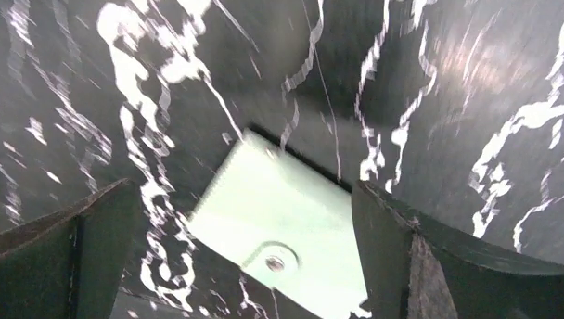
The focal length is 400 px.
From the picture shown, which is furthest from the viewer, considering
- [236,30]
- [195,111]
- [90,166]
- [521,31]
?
[90,166]

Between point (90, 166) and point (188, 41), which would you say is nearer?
point (188, 41)

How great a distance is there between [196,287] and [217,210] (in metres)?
0.096

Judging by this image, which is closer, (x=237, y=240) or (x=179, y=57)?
(x=179, y=57)

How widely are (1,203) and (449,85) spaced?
0.311 meters

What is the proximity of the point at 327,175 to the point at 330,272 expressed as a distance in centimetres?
5.4

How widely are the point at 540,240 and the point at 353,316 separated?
0.387 feet

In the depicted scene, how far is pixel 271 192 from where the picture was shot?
206 millimetres

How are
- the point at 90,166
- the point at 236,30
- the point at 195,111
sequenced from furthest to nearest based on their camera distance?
1. the point at 90,166
2. the point at 195,111
3. the point at 236,30

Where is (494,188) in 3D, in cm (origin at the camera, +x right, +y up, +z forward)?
(10.1, -1.4, 19.6)

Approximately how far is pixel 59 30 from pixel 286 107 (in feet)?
0.414

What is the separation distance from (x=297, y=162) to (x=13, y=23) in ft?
0.559

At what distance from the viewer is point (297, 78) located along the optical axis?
0.618ft

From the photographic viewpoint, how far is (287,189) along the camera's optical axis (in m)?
0.204

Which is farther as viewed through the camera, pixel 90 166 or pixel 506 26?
pixel 90 166

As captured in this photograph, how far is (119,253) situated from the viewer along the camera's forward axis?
0.130 metres

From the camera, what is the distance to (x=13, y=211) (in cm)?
29.1

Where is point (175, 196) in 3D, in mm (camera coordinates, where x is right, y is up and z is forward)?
(-65, -22, 245)

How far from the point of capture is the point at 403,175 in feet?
0.667

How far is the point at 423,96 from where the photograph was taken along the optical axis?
0.180 metres

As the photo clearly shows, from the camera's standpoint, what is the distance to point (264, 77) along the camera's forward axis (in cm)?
19.2

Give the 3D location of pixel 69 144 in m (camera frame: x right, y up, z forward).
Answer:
(-0.132, 0.009, 0.242)

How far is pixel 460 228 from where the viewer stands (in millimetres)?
212
